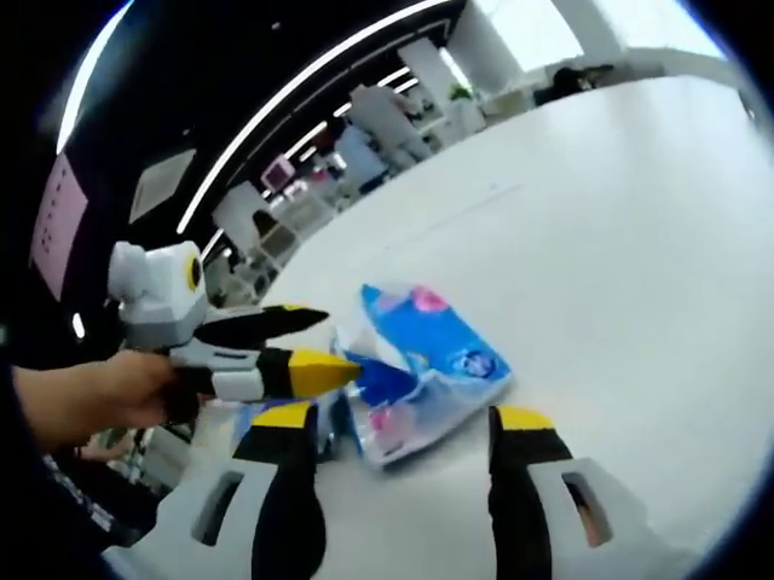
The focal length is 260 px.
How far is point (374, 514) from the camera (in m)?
0.12
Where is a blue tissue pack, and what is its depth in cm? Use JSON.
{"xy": [404, 407], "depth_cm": 11.9}
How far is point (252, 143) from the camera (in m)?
3.99
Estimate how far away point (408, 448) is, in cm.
12.6
